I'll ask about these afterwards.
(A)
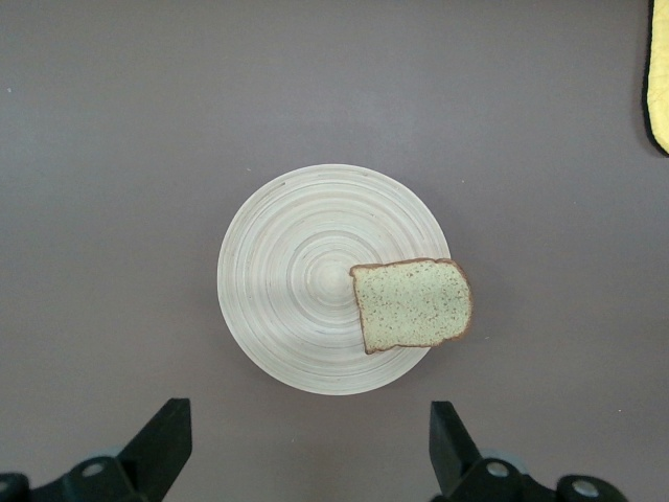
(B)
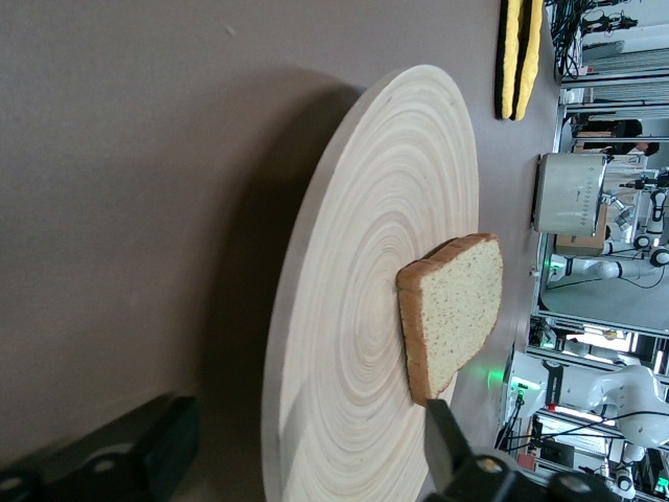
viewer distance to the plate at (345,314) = 22.8cm
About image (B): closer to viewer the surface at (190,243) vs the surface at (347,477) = The surface at (190,243)
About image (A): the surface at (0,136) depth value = 54.4cm
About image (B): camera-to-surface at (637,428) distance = 101.6cm
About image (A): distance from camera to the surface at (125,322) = 57.4cm
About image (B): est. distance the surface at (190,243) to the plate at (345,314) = 11.0cm
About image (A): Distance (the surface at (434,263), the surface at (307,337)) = 19.8cm
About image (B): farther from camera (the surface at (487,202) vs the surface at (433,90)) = The surface at (487,202)
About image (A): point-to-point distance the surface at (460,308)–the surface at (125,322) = 45.9cm
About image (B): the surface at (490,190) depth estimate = 62.2cm
